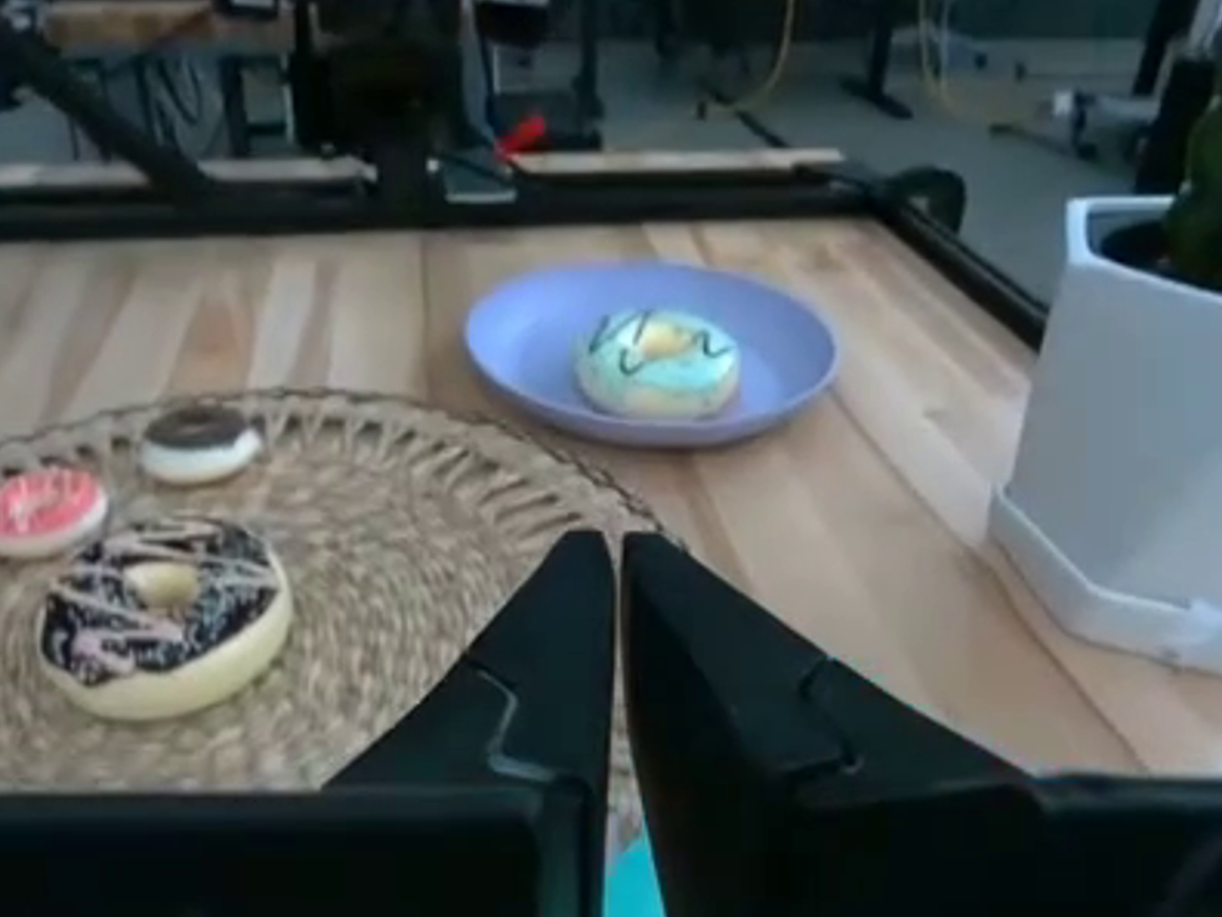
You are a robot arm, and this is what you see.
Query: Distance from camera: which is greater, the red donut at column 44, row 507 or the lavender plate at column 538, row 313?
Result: lavender plate
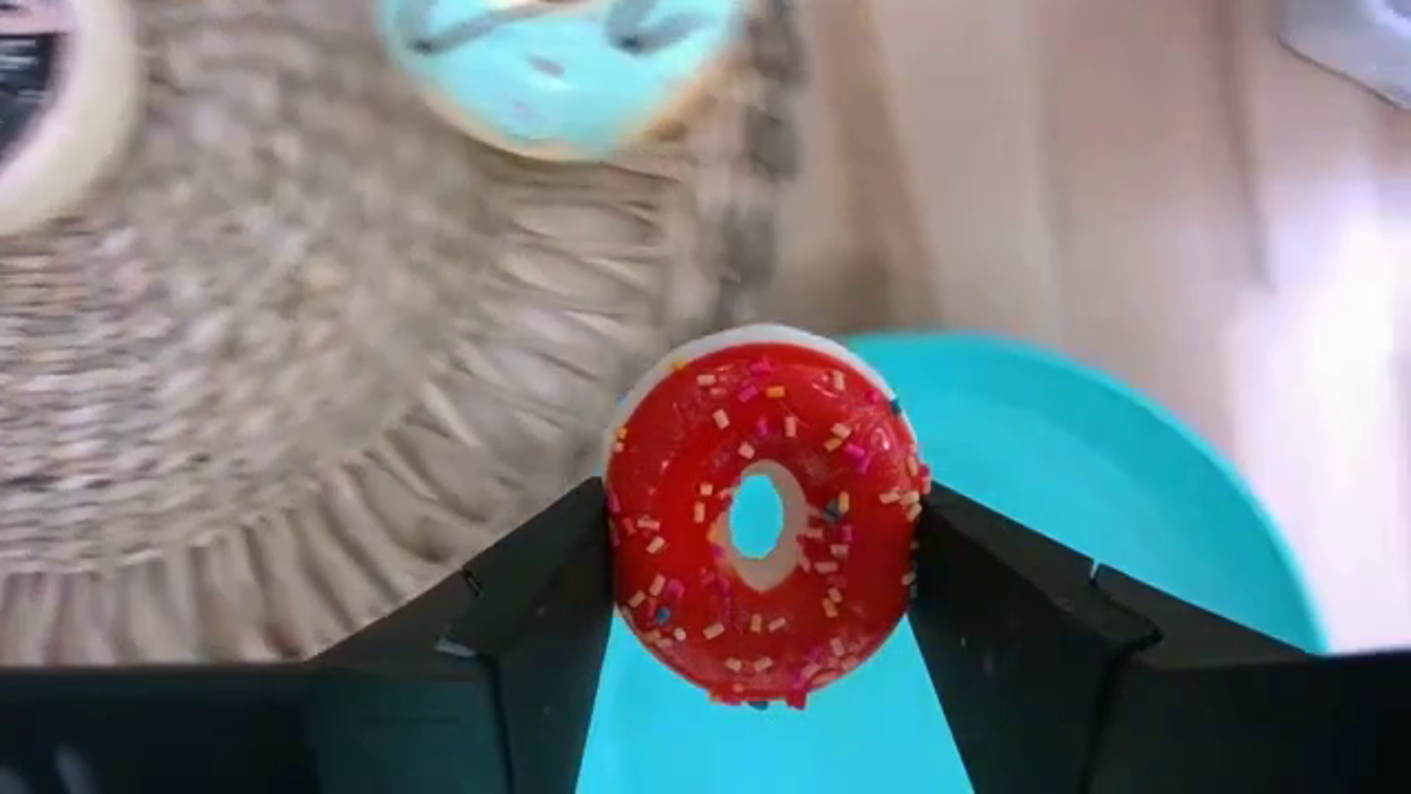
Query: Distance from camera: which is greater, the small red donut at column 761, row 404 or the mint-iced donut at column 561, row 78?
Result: mint-iced donut
